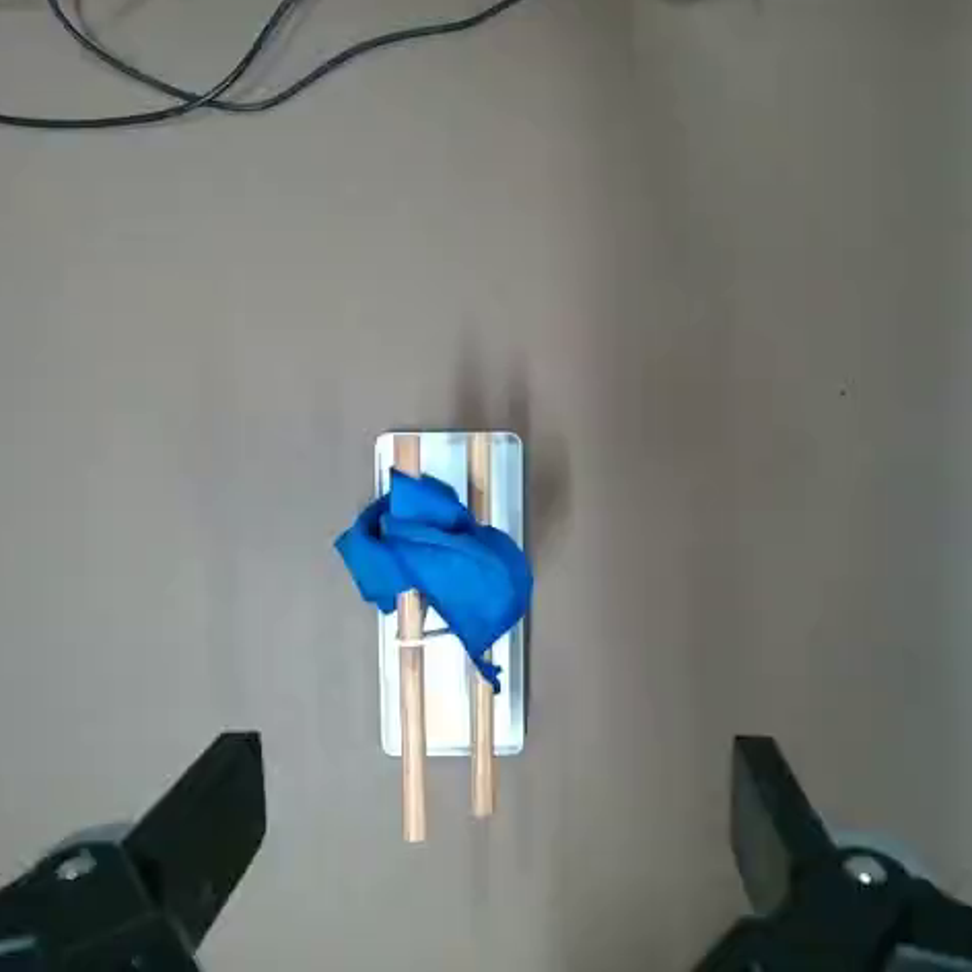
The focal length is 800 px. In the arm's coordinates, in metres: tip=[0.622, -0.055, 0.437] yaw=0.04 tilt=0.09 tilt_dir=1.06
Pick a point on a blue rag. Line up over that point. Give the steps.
Blue rag: at (435, 559)
Spot straight below the gripper: (514, 549)
Error right in the picture ≈ -0.043 m
Error up in the picture ≈ -0.001 m
Picture right, in the arm's axes = (cos(yaw), sin(yaw)) = (cos(0.04), sin(0.04)) = (0.999, 0.040)
Picture up, in the arm's axes = (-sin(yaw), cos(yaw)) = (-0.040, 0.999)
Move = error right * picture right + error up * picture up = -0.043 * (0.999, 0.040) + (-0.001) * (-0.040, 0.999) = (-0.043, -0.003) m
Target = tip + move = (0.622, -0.055) + (-0.043, -0.003) = (0.579, -0.058) m
Length of the move = sqrt((-0.043)^2 + (-0.003)^2) = 0.043 m
Already lined up (within 0.02 m)? 0.043 >= 0.02, so no
